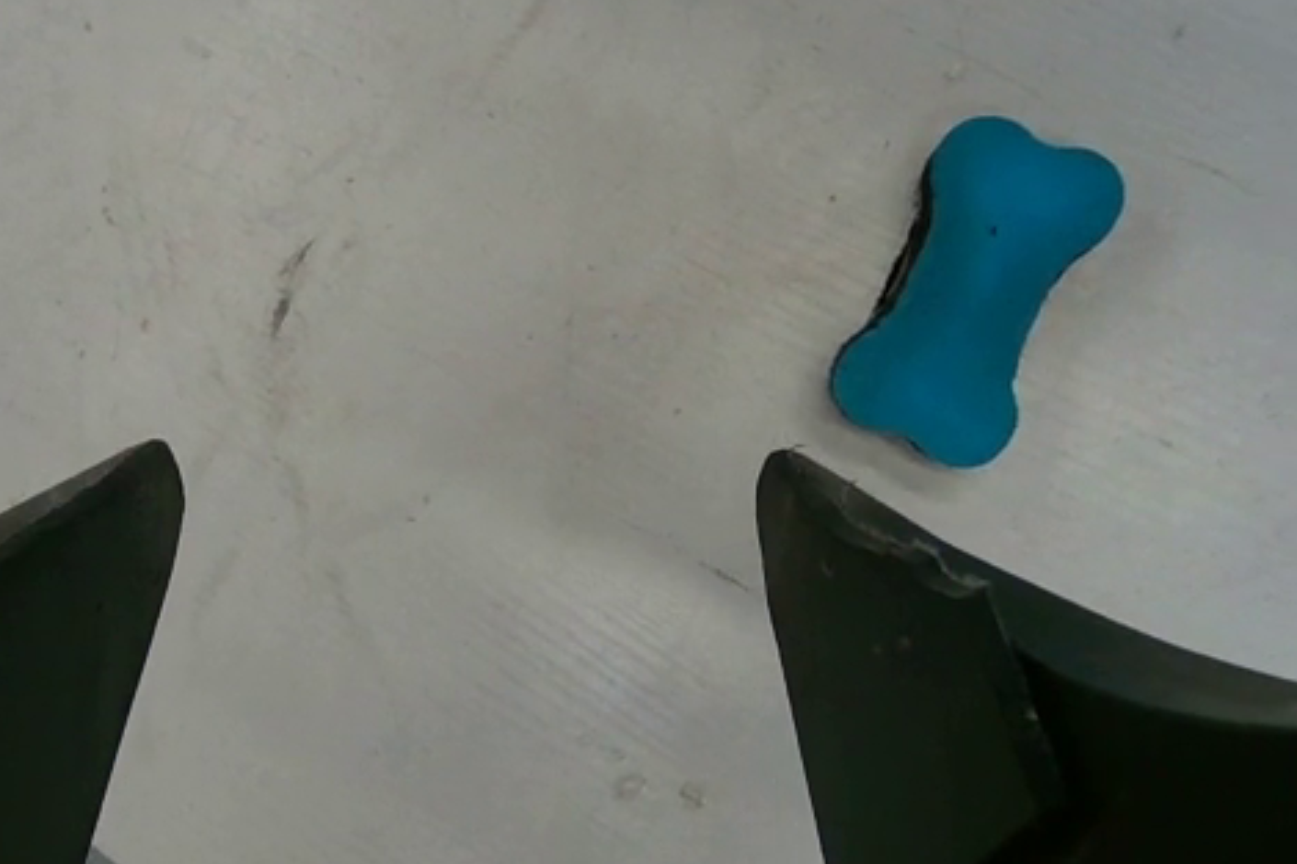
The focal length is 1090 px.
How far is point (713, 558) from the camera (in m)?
0.26
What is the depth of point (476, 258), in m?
0.28
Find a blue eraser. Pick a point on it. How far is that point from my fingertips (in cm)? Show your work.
Where the fingertips would meet: at (465, 474), depth ≈ 14.9 cm
Blue eraser: at (975, 291), depth ≈ 22.7 cm
Ahead = object depth - fingertip depth = 22.7 - 14.9 = 7.8 cm
Right of the fingertips ≈ 10.4 cm
Down from the fingertips ≈ -3.0 cm
Total distance = √(ahead² + right² + down²) = √(7.8² + 10.4² + (-3.0)²) = 13.3 cm
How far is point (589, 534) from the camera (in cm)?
26.7
